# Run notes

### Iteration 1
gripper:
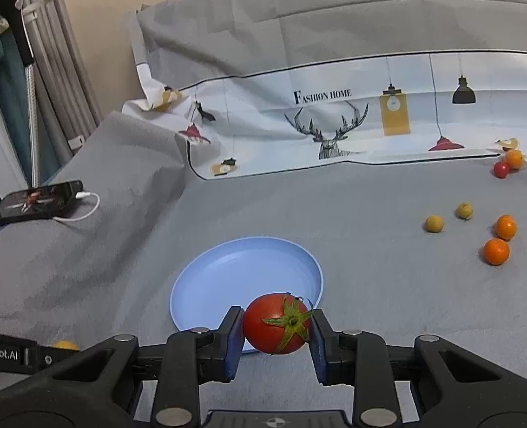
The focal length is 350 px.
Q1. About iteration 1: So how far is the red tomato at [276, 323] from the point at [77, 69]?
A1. 118.1 cm.


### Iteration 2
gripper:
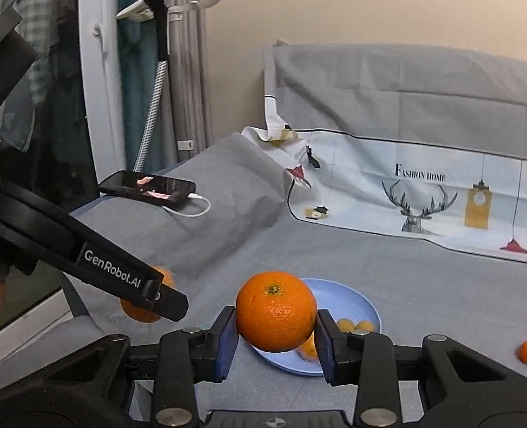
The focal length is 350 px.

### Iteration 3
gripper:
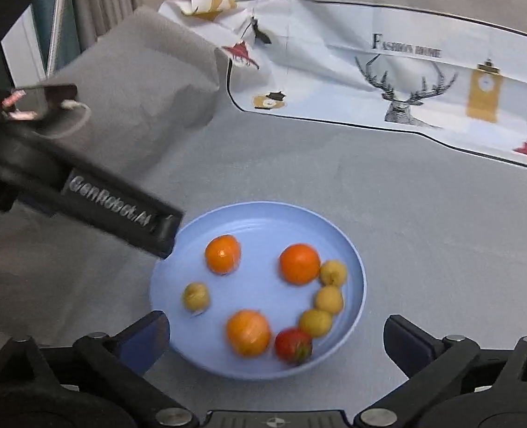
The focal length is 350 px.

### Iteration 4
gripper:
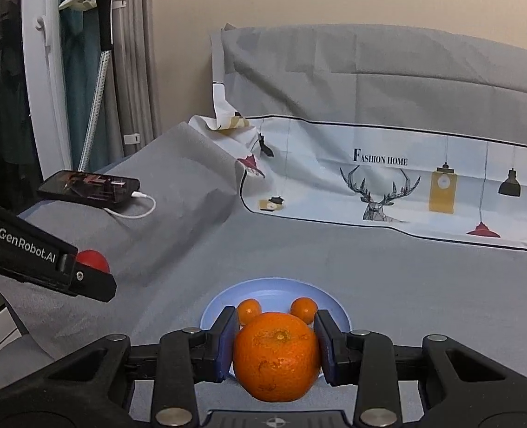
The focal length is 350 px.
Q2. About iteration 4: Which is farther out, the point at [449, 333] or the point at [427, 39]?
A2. The point at [427, 39].

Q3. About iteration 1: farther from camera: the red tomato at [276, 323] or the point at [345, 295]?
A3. The point at [345, 295].

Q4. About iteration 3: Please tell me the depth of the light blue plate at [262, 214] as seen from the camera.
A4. 37.3 cm.

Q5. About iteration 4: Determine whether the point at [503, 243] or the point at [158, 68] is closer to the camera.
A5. The point at [503, 243].

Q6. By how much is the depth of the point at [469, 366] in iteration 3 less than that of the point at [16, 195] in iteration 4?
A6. 119.9 cm.

